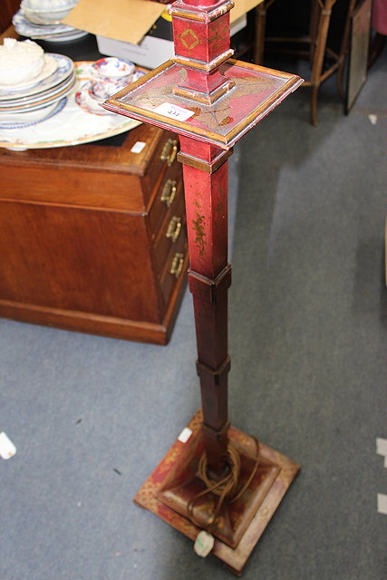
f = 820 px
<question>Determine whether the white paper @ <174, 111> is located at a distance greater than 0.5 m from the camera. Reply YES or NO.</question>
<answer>YES</answer>
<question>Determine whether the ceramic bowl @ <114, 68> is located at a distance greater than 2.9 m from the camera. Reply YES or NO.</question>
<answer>NO</answer>
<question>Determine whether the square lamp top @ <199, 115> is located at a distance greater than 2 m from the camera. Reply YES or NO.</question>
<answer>NO</answer>
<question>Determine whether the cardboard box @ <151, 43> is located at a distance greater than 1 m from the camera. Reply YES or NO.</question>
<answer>YES</answer>
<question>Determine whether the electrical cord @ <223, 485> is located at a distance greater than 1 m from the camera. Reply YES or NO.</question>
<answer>YES</answer>
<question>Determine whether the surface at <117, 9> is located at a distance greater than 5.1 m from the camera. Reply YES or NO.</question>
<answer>NO</answer>
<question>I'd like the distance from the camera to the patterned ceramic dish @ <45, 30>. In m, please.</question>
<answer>The patterned ceramic dish @ <45, 30> sits about 2.22 m away.</answer>
